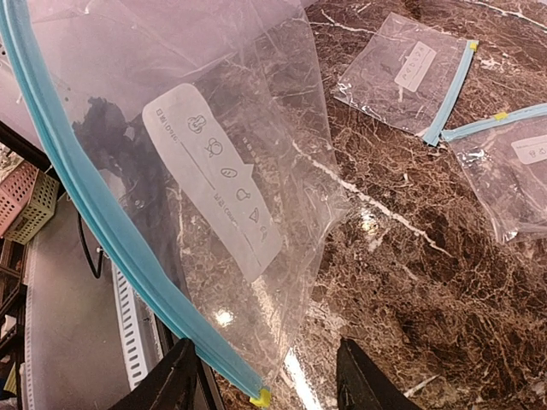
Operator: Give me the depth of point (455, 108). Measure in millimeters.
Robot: about 261 mm
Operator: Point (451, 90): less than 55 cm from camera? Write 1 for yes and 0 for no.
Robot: 1
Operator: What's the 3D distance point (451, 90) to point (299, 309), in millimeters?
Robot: about 288 mm
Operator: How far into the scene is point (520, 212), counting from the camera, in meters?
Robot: about 0.19 m
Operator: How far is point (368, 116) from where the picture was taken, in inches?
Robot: about 12 in
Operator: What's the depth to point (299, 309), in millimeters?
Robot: about 247 mm
